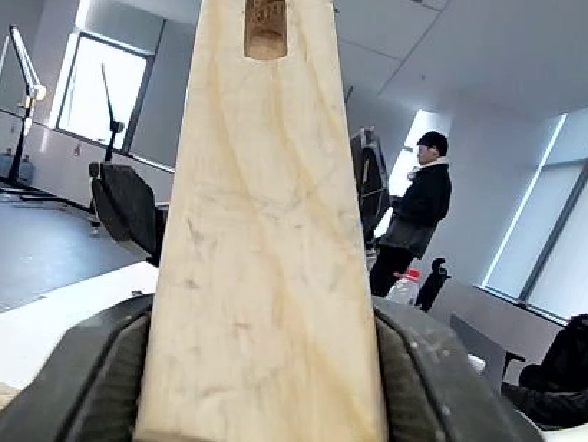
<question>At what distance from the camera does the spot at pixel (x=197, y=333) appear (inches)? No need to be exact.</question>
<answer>It's about 3 in away.</answer>
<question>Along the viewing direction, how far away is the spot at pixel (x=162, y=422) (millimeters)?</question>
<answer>Roughly 63 mm from the viewpoint.</answer>
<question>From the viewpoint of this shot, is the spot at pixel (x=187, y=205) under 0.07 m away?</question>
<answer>no</answer>
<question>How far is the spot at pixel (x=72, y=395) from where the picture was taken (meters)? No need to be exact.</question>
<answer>I'd say 0.06 m.</answer>
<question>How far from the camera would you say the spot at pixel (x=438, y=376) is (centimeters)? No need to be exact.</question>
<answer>6 cm or so.</answer>
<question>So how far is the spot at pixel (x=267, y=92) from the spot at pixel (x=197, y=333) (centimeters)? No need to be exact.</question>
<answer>Best guess: 6 cm.</answer>
